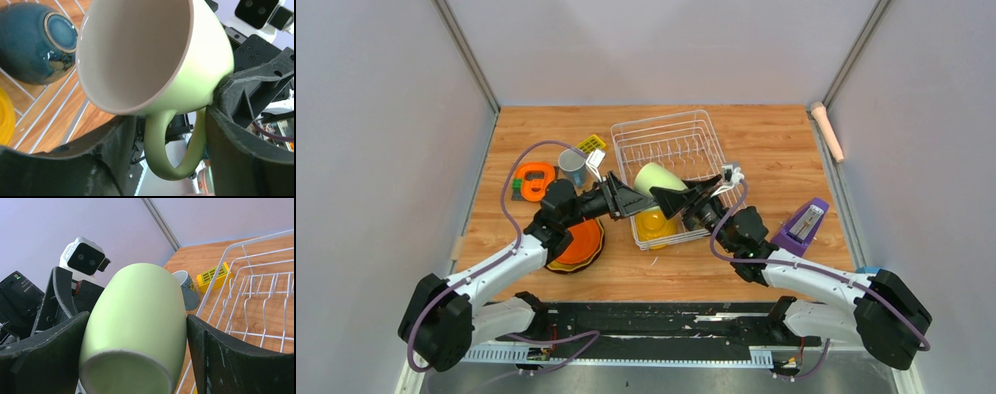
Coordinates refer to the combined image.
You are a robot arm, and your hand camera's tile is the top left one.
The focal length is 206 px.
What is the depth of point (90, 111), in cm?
42.6
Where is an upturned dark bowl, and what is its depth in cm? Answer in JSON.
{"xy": [29, 46], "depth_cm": 25.5}
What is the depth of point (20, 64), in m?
0.262
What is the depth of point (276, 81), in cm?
17.8
